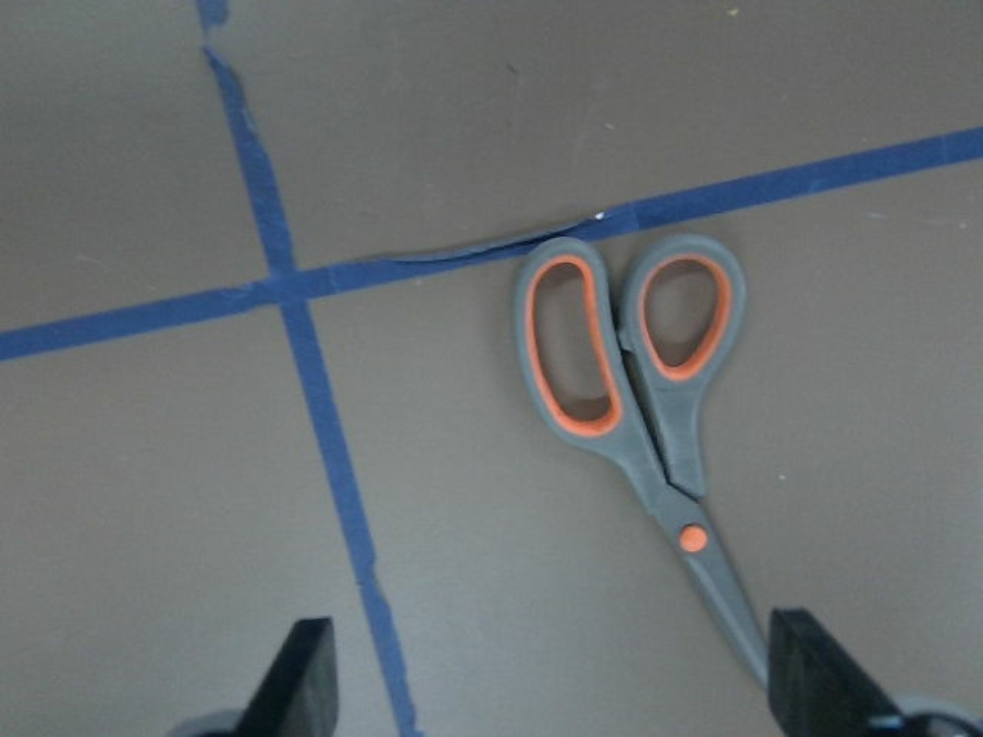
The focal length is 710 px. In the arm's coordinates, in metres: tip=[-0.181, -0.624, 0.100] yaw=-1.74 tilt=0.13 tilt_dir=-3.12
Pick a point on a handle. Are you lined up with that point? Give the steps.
Handle: at (673, 387)
Spot straight below the gripper: (521, 463)
Offset right in the picture: about 0.053 m
Offset up in the picture: about 0.029 m
Picture right, in the arm's axes = (cos(yaw), sin(yaw)) = (cos(-1.74), sin(-1.74)) = (-0.168, -0.986)
Picture up, in the arm's axes = (-sin(yaw), cos(yaw)) = (0.986, -0.168)
Move = offset right * picture right + offset up * picture up = 0.053 * (-0.168, -0.986) + 0.029 * (0.986, -0.168) = (0.020, -0.057) m
Goal = tip + move = (-0.181, -0.624) + (0.020, -0.057) = (-0.161, -0.681) m
Distance to move = sqrt(0.020^2 + (-0.057)^2) = 0.060 m
Lined up (within 0.02 m)? 0.060 >= 0.02, so no
